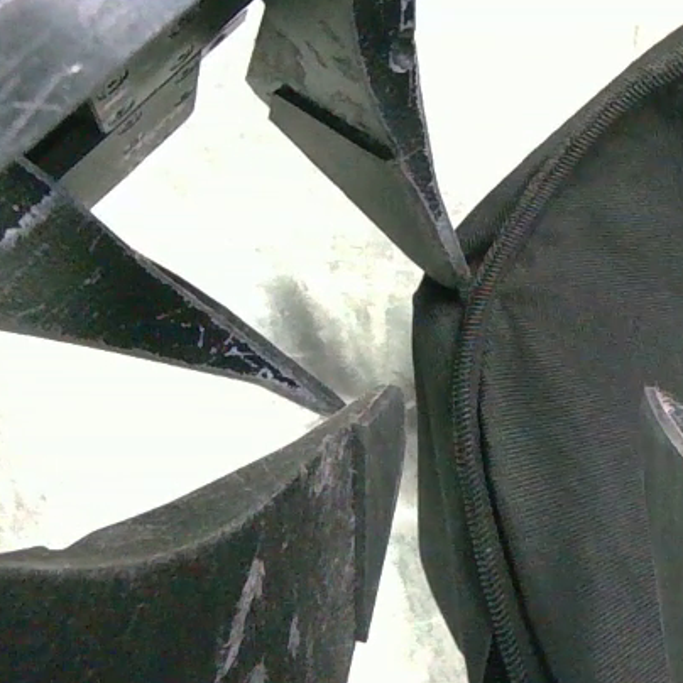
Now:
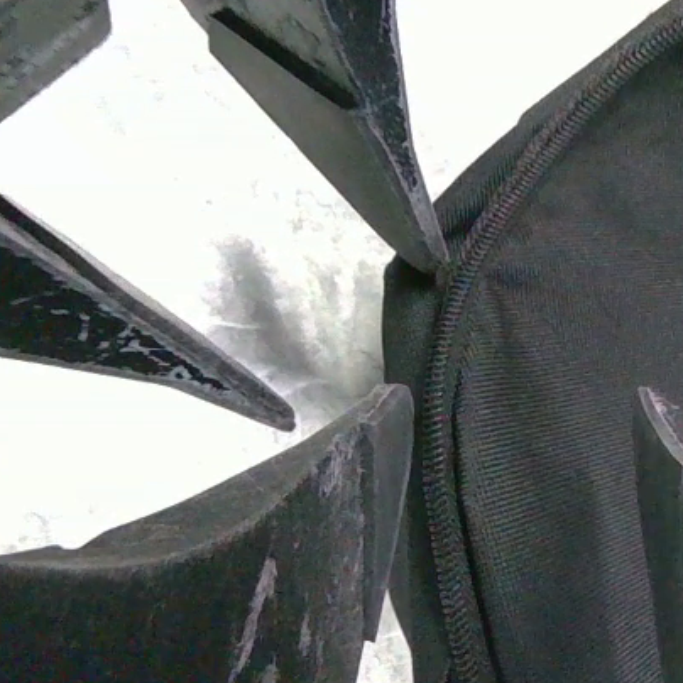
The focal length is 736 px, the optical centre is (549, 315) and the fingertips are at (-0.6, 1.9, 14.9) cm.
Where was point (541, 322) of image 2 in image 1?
[548, 331]
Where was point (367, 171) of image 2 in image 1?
[401, 206]
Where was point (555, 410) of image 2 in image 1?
[565, 409]
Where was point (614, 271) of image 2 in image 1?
[609, 286]
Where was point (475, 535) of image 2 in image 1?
[506, 518]
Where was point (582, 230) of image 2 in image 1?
[578, 253]
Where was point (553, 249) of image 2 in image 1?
[555, 270]
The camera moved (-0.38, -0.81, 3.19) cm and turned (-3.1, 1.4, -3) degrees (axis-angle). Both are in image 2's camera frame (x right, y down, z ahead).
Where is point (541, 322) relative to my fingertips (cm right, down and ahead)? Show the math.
Same point in image 1: (548, 331)
Lens distortion: small
Without the rotation = (548, 331) rotated by (3.1, -1.4, 3) degrees = (530, 291)
Parallax in y = 291 − 322 = -31 px
Pixels from centre = 291 − 315 = -24 px
Depth = (focal length × move down − pixels from centre × move ahead) ÷ parallax = (736 × (-0.81) − (-24) × 3.19) ÷ (-31) = (-596.16 − (-76.56)) ÷ (-31) = -519.6 ÷ (-31) = 16.8 cm
Right of the camera = (x − centre x) × depth ÷ focal length = (541 − 549) × 16.8 ÷ 736 = -0.2 cm
Down from the camera = (y − centre y) × depth ÷ focal length = (322 − 315) × 16.8 ÷ 736 = 0.2 cm
Offset = (right, down, depth) − fingertips = (-0.2, 0.2, 16.8) − (-0.6, 1.9, 14.9) = (0.4, -1.7, 1.9) cm
Is that point where the fingertips would close? no
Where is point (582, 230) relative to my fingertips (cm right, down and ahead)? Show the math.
Same point in image 1: (578, 253)
Lens distortion: small
Without the rotation = (578, 253) rotated by (3.1, -1.4, 3) degrees = (564, 214)
Parallax in x = 564 − 582 = -18 px
Pixels from centre = 564 − 549 = 15 px
Depth = (focal length × move right − pixels from centre × move ahead) ÷ parallax = (736 × (-0.38) − 15 × 3.19) ÷ (-18) = (-279.68 − 47.85) ÷ (-18) = -327.53 ÷ (-18) = 18.2 cm
Right of the camera = (x − centre x) × depth ÷ focal length = (582 − 549) × 18.2 ÷ 736 = 0.8 cm
Down from the camera = (y − centre y) × depth ÷ focal length = (230 − 315) × 18.2 ÷ 736 = -2.1 cm
Offset = (right, down, depth) − fingertips = (0.8, -2.1, 18.2) − (-0.6, 1.9, 14.9) = (1.4, -4.0, 3.3) cm
Is that point where the fingertips would close? no
